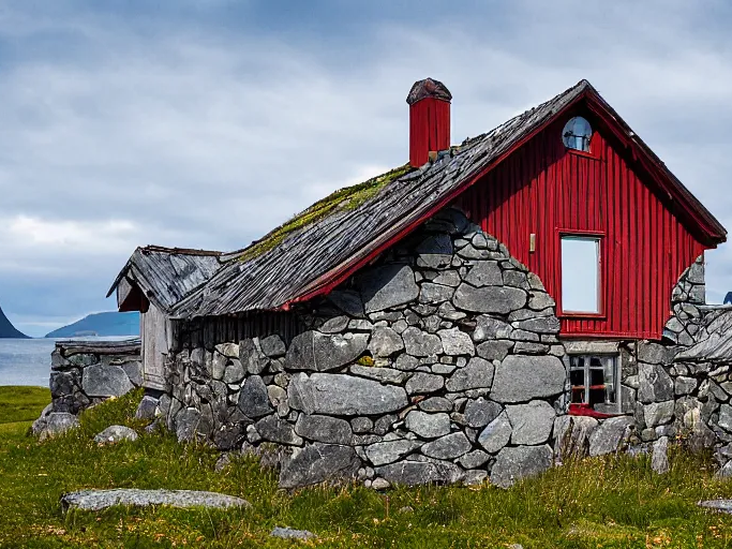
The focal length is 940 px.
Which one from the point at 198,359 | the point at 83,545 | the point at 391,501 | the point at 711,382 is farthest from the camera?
the point at 198,359

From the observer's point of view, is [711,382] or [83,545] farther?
[711,382]

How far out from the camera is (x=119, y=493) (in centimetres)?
1205

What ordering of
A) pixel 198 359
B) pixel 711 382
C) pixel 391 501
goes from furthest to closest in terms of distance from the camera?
pixel 198 359 → pixel 711 382 → pixel 391 501

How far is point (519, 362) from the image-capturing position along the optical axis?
14266 millimetres

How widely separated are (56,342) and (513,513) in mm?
13927

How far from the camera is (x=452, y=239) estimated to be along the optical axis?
1417 centimetres

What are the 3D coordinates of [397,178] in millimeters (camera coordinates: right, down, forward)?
(621, -1907, 18786)

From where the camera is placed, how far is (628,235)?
15.8 m

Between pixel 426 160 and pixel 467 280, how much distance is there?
217 inches

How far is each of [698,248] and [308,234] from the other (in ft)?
24.1

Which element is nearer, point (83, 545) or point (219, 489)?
point (83, 545)

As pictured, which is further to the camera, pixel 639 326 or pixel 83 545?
pixel 639 326

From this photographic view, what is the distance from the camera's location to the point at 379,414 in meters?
13.3

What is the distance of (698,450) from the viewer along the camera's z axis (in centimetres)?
1495

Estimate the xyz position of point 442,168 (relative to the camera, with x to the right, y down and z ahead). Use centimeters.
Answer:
(134, -185, 1654)

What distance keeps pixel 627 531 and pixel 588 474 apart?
2.60 metres

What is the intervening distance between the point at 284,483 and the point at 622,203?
7329mm

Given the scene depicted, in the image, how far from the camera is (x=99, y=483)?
14.5m

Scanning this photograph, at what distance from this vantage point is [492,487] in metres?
13.6

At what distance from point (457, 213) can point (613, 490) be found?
15.2ft

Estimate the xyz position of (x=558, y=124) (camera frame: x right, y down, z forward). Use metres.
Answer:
(3.17, -2.46, 15.38)

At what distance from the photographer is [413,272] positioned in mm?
13783
